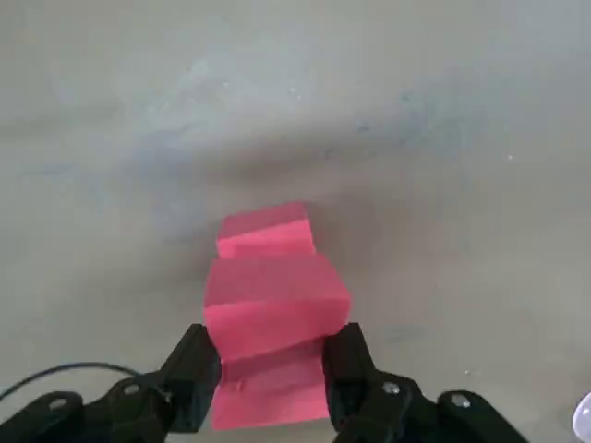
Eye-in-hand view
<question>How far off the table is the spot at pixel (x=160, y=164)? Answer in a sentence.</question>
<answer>Relative to the table, the height of the spot at pixel (x=160, y=164) is 0 cm.</answer>
